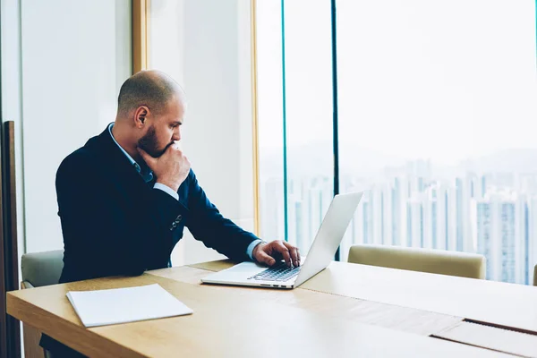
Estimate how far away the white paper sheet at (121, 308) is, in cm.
117.9
